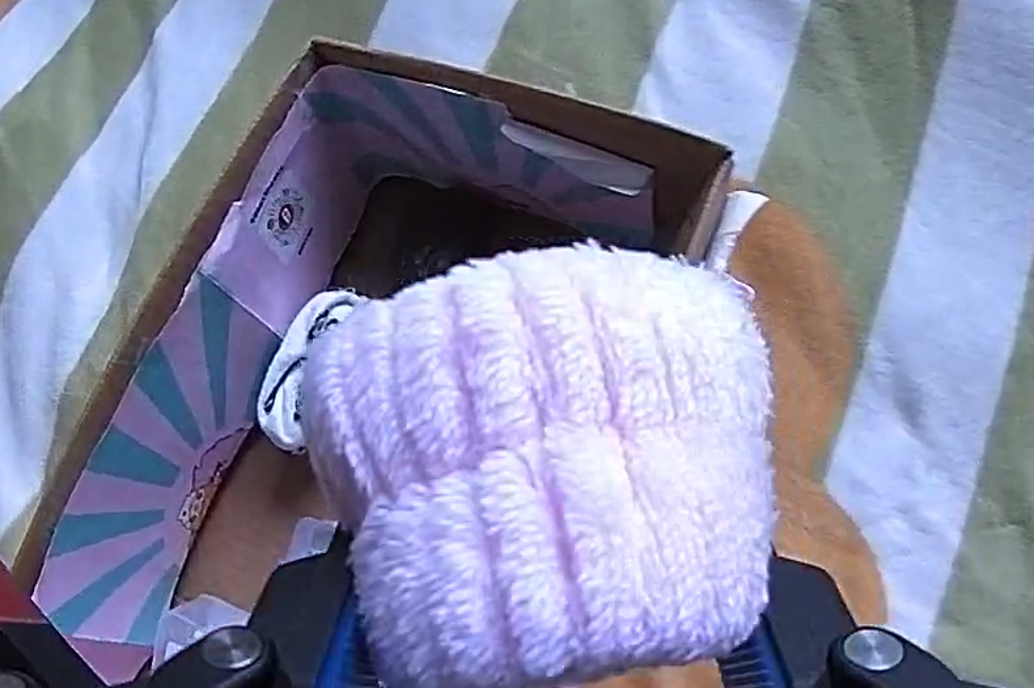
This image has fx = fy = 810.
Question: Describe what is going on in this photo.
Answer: A gripper with dark jaws is at the bottom of the view, with a fluffy pale pink item at its jaws, above an open cardboard box. The box has a colourful paper lining and a white item with black markings inside it. It sits on a striped cloth, with something orange-brown lying beside it.

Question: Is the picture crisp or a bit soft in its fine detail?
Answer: It is a bit soft, with fine details such as the small print looking smeared.

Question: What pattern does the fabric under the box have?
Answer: Wide green and white stripes

Question: I want the one farther from the camera, the fluffy pink cloth located at 552,478 or the box located at 123,394.
Answer: The box

Question: What's the minimum gripper opening that fits around the fluffy pink cloth located at 552,478, in cm?
Answer: Roughly 5.5cm

